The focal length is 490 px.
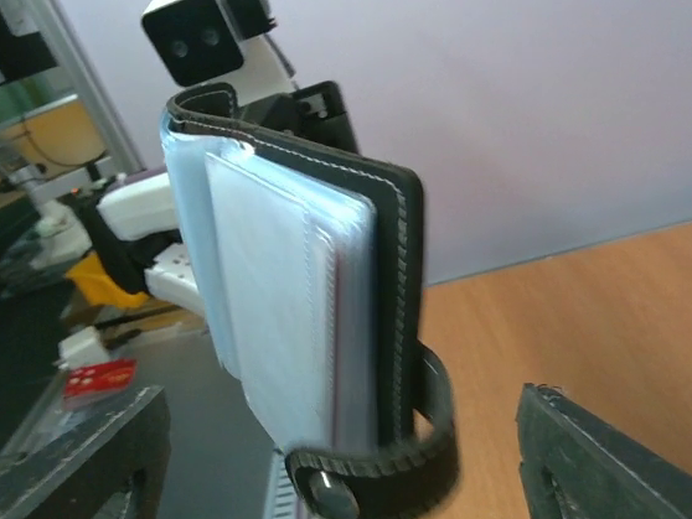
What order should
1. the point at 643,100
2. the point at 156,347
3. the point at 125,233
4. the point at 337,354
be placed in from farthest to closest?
the point at 156,347 → the point at 643,100 → the point at 125,233 → the point at 337,354

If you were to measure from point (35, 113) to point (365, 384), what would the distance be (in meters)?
0.855

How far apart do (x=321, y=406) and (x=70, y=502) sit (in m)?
0.068

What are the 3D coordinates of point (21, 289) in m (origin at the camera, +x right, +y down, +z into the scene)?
(-2.331, 0.214, 3.454)

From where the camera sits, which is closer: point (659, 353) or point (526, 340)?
point (659, 353)

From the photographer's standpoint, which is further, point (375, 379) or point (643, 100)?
point (643, 100)

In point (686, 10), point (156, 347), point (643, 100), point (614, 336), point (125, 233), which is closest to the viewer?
point (125, 233)

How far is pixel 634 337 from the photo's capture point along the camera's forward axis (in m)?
0.570

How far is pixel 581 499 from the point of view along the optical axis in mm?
80

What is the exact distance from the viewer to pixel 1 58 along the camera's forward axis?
69.0cm

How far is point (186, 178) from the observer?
14.3 cm

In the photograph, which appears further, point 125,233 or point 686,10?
point 686,10

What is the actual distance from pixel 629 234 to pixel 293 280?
0.821m

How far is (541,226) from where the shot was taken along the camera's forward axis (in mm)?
791

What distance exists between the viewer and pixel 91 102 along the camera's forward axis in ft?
2.200

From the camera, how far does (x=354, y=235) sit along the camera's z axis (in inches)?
4.20

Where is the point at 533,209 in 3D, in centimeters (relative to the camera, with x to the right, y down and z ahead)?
(29.9, -7.9, 77.5)

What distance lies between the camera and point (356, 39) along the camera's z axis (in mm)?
639

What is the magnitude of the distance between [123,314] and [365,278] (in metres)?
0.997

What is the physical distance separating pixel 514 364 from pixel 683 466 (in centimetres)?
18.9

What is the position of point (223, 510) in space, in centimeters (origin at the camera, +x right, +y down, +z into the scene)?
(-13.3, 27.4, 53.6)

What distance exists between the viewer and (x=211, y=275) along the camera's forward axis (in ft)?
0.507

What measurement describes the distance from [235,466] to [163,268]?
25.0 cm
